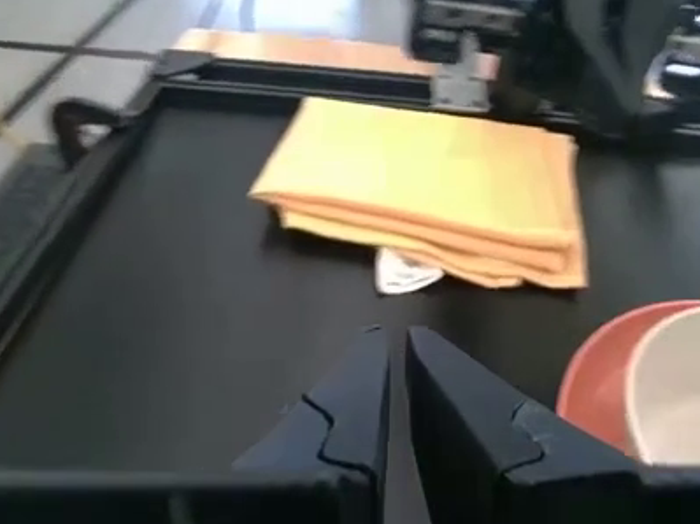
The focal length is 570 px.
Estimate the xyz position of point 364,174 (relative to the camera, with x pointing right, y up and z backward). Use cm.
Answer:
(1.1, 6.8, -44.4)

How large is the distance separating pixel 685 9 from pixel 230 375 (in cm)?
31.8

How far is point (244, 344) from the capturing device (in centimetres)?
36.3

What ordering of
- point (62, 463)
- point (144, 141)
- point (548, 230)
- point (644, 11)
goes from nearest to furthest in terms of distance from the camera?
point (644, 11) → point (62, 463) → point (548, 230) → point (144, 141)

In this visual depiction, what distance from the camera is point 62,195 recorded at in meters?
0.44

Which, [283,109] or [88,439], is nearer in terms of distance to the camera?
[88,439]

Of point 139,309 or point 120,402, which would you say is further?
point 139,309

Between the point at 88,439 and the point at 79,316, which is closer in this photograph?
the point at 88,439

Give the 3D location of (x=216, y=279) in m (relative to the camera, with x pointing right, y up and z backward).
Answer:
(-0.094, -0.012, -0.401)

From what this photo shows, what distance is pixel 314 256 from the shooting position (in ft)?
1.38

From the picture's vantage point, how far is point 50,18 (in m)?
2.59

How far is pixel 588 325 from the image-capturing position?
38.6 cm

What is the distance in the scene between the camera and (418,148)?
1.599ft

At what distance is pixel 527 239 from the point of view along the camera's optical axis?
1.346ft

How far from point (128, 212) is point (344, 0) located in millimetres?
2610

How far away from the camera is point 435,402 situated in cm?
8.3

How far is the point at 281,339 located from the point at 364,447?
310 millimetres

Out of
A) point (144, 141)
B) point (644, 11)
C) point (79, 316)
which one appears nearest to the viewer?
point (644, 11)

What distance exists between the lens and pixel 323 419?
2.71 inches

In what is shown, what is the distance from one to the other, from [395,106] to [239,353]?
32.4 centimetres

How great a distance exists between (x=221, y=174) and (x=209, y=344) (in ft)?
0.58

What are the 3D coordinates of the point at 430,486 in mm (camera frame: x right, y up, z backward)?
(13, -35, -89)

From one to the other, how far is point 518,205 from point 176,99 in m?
0.35
